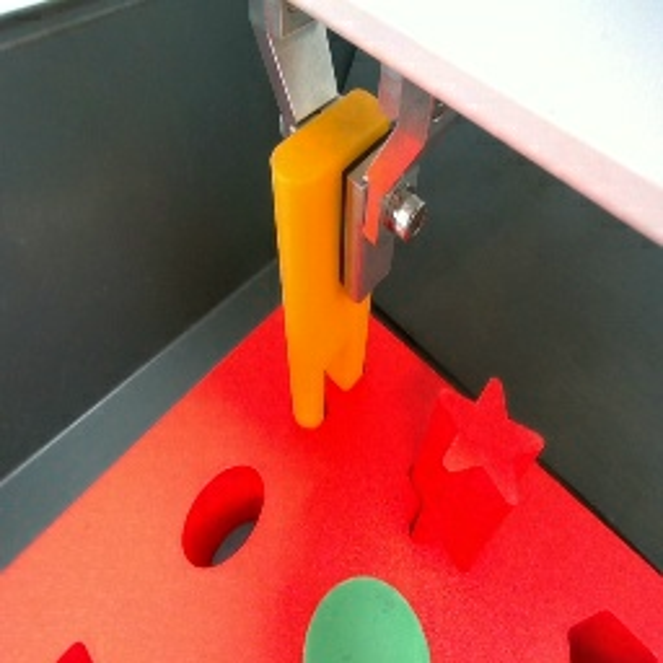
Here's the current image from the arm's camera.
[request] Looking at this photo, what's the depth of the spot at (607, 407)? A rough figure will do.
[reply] 216mm
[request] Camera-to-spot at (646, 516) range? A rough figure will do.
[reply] 206mm
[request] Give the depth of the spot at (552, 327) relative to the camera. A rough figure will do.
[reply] 231mm
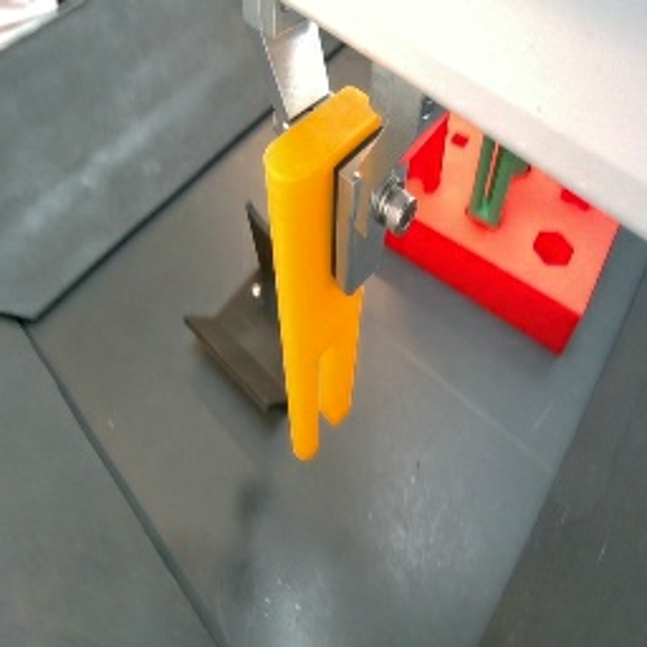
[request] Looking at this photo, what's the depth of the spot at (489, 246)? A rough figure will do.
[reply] 375mm
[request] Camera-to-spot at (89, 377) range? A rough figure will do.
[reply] 416mm
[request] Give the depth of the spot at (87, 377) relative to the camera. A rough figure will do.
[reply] 417mm
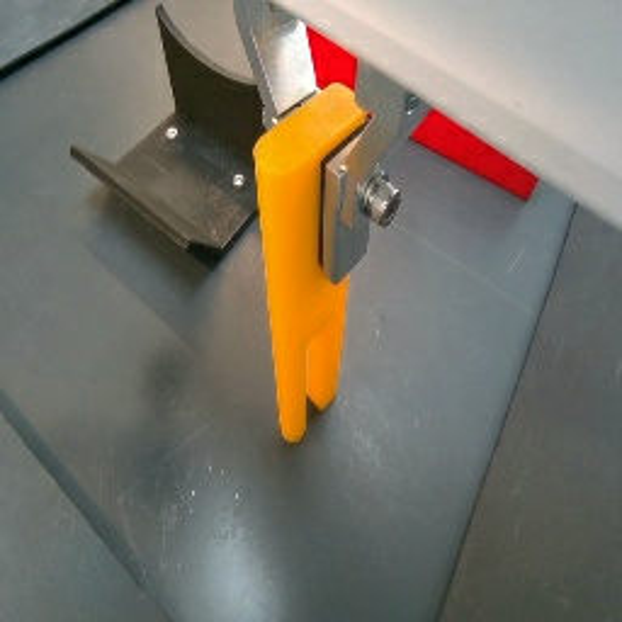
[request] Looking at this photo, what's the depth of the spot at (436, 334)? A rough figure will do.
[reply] 261mm
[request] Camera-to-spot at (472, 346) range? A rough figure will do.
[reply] 257mm
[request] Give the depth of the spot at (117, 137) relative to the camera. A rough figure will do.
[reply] 338mm
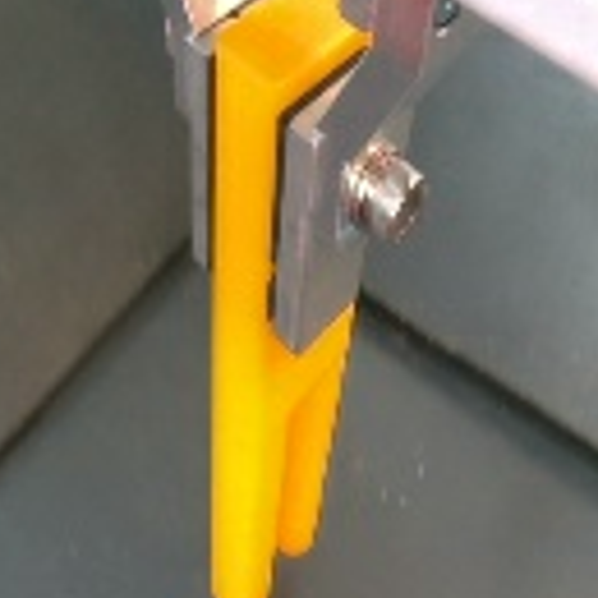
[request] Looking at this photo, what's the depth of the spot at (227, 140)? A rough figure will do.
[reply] 138mm
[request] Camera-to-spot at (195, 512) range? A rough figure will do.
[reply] 268mm
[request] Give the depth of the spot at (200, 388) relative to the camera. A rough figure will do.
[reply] 299mm
